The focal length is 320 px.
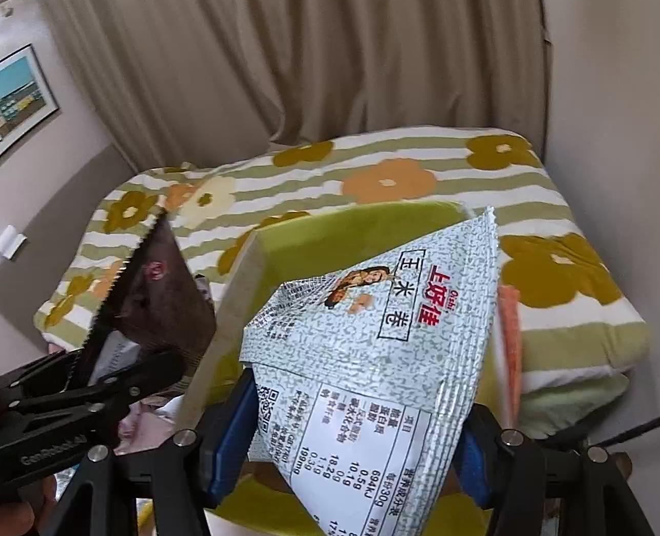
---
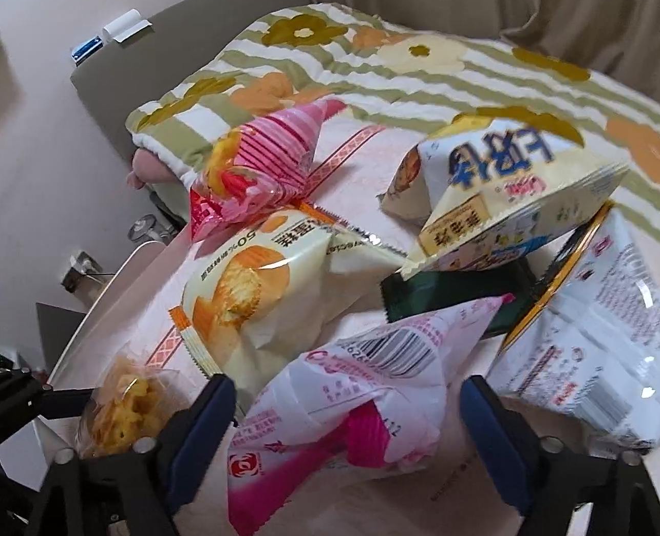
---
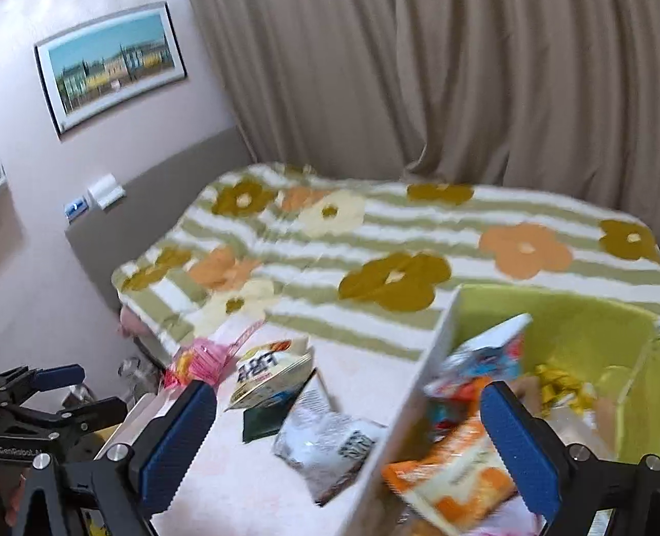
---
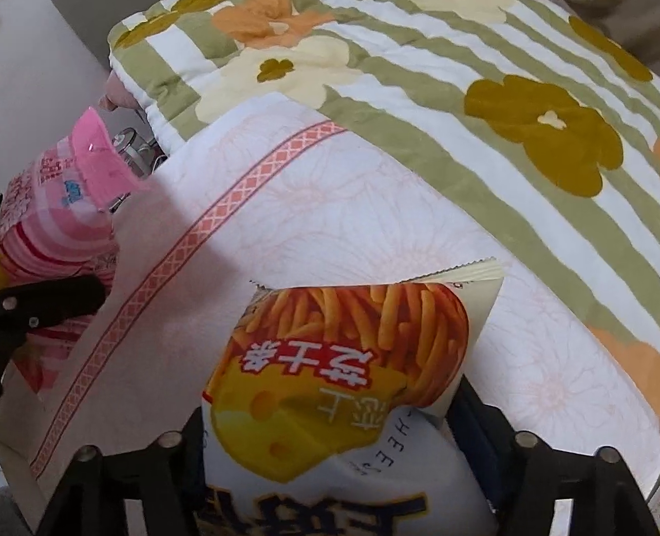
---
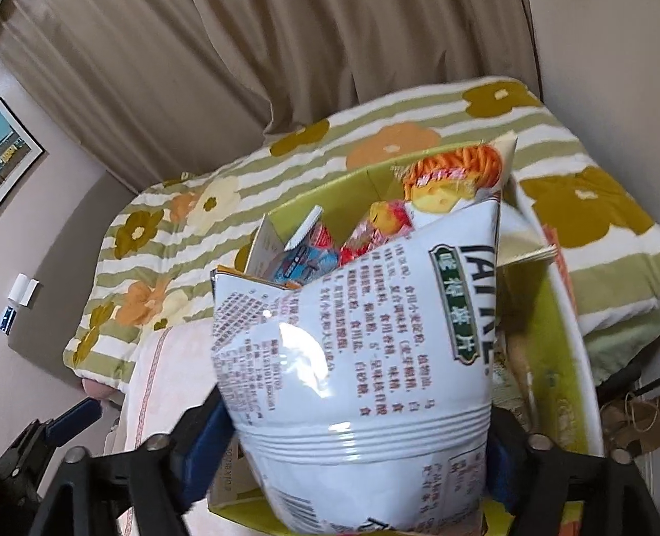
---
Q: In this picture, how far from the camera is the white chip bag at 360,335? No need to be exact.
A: The camera is 7 centimeters from the white chip bag at 360,335.
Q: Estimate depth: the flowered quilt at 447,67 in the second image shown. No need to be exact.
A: It's 68 centimeters away.
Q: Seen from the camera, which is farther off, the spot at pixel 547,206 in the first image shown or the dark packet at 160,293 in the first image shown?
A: The spot at pixel 547,206 in the first image shown, by depth.
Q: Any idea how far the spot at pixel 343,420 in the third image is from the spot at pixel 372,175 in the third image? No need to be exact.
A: About 140 centimeters.
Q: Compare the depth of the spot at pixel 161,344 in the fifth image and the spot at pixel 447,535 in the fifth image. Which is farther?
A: The spot at pixel 161,344 in the fifth image is more distant.
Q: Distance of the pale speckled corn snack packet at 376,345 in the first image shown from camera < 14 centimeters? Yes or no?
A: yes
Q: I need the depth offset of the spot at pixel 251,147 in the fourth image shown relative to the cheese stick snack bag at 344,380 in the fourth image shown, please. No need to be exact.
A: 10 centimeters farther.
